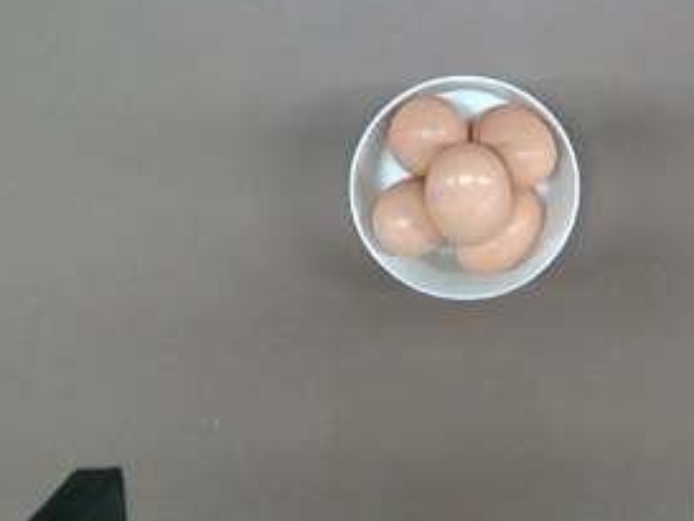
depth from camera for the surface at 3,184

58.3 centimetres

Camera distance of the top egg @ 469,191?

48.4 centimetres

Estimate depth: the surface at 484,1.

52.2 centimetres

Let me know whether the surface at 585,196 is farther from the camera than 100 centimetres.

no

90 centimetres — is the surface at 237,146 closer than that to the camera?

yes

